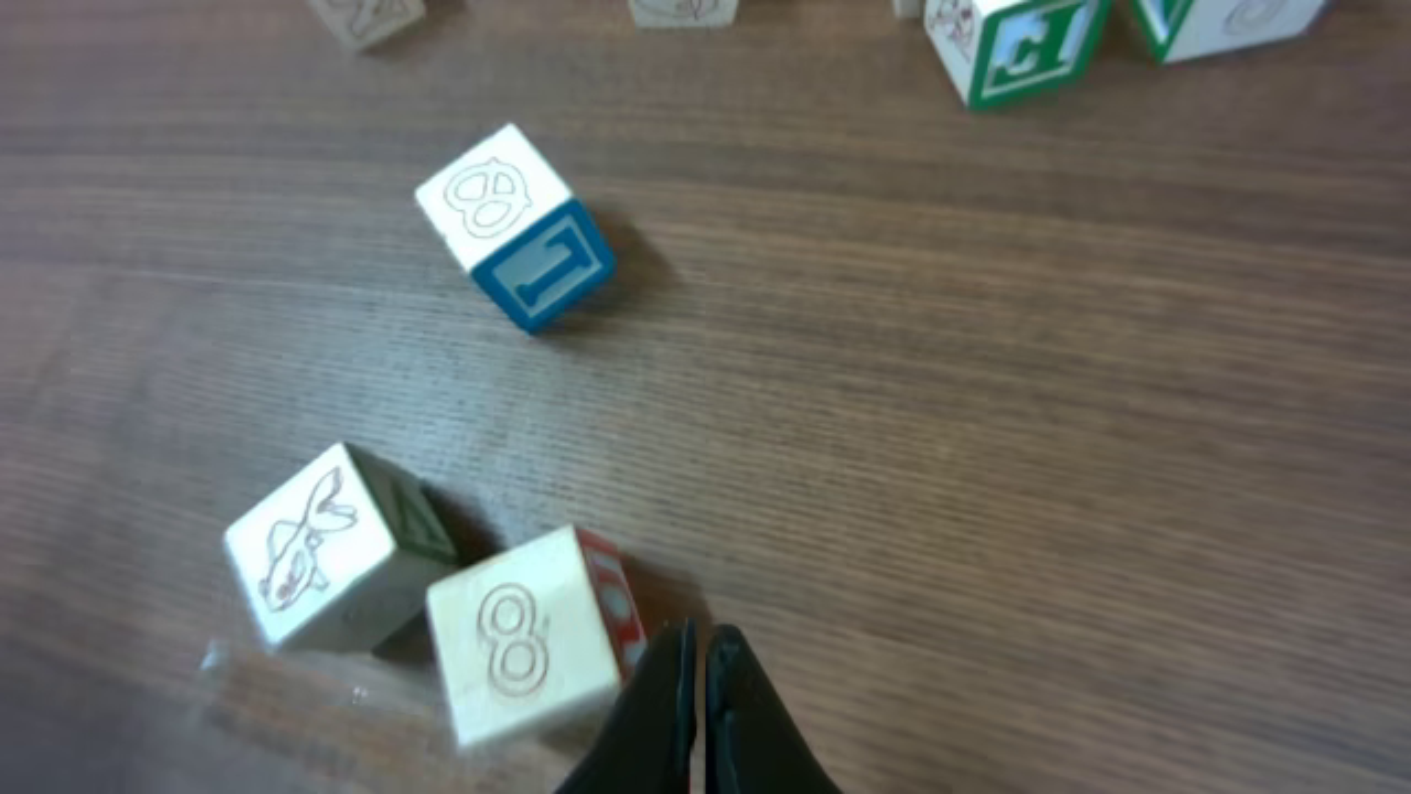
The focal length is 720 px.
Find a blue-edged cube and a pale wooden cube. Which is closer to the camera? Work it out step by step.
Blue-edged cube: at (501, 208), depth: about 15.9 cm
Pale wooden cube: at (340, 550), depth: about 13.7 cm
Comparison: 13.7 < 15.9
Answer: pale wooden cube
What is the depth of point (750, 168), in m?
0.187
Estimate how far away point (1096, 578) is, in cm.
13.5
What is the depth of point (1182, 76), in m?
0.171
